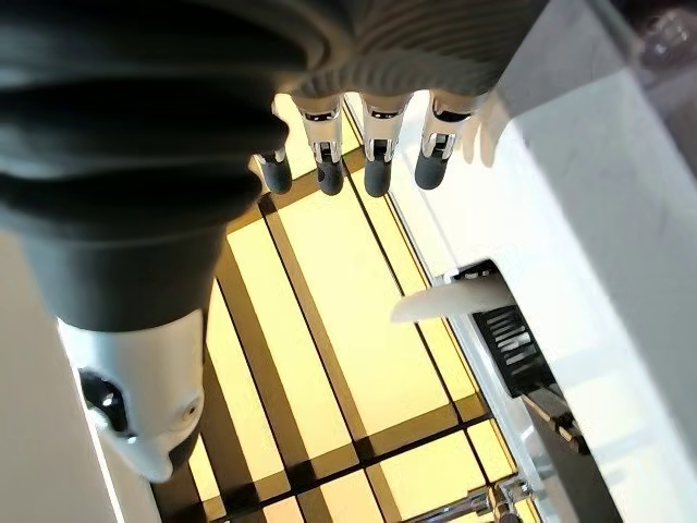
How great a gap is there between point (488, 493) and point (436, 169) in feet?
2.22

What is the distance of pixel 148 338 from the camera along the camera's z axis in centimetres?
6.8

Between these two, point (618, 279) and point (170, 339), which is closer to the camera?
point (170, 339)

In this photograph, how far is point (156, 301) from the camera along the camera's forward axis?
6.4 centimetres

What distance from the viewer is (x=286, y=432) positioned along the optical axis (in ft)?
2.69

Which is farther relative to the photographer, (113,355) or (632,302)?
(632,302)

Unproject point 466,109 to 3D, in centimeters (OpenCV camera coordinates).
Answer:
(3.9, -4.9, 10.0)

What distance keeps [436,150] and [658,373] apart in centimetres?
9.8

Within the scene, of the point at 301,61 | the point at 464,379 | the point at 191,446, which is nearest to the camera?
the point at 301,61

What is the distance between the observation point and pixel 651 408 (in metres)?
0.10

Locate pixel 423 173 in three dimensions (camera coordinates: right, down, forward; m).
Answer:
(0.040, -0.046, 0.151)

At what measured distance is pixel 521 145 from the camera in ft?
0.35

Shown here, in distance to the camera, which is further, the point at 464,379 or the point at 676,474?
the point at 464,379

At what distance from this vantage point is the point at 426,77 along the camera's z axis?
0.254 feet

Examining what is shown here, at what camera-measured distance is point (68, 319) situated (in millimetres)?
63

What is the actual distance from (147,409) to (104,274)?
3.5 centimetres

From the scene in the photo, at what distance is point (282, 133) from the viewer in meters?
0.07

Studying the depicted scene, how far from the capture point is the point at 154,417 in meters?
0.08

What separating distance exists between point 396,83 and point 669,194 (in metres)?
0.08

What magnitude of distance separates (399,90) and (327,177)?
0.309ft

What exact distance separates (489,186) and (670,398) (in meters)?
0.10

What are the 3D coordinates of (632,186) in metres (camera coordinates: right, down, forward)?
(0.080, -0.024, 0.092)

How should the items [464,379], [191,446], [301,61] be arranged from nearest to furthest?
[301,61] → [191,446] → [464,379]
